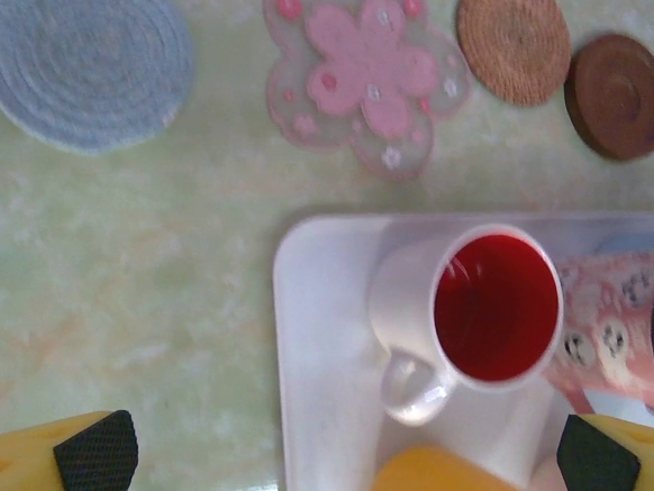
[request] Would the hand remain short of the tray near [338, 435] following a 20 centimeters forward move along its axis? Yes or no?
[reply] No.
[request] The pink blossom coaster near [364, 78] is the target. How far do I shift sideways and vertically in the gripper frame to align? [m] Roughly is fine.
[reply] 0.01 meters right, then 0.04 meters up.
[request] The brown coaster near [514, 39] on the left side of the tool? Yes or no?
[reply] No.
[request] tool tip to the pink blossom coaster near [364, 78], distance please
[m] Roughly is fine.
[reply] 0.26 meters.
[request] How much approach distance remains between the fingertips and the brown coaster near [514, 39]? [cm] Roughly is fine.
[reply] 32 centimeters.
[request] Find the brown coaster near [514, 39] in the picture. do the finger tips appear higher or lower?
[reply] Lower.
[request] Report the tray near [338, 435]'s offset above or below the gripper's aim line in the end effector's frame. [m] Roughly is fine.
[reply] 0.15 meters down.
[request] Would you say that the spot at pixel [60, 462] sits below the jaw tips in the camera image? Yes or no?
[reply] Yes.
